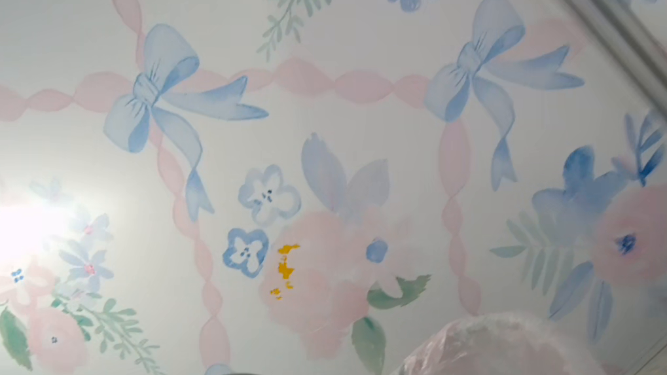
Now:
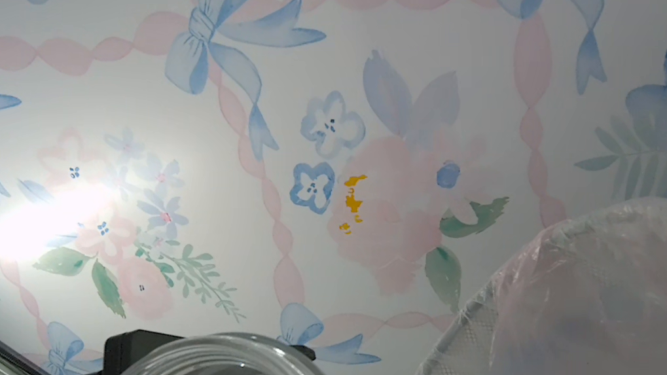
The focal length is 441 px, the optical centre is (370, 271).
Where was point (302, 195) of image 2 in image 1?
[235, 258]
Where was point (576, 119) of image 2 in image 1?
[492, 211]
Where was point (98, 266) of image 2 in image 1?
[7, 314]
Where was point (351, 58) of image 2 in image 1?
[291, 137]
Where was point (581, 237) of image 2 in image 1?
[480, 335]
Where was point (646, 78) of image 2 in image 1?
[549, 183]
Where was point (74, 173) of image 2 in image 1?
out of view
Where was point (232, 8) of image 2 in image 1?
[178, 79]
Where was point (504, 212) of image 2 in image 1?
[427, 288]
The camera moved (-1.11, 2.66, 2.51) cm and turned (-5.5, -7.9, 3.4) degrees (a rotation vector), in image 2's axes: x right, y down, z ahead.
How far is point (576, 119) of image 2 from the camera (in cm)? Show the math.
In image 1: (492, 211)
Lens distortion: small, but non-square pixels can throw off triangulation
Estimated depth ≈ 50.7 cm
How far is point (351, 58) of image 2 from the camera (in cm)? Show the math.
In image 1: (291, 137)
Lens distortion: small, but non-square pixels can throw off triangulation
Estimated depth ≈ 50.0 cm
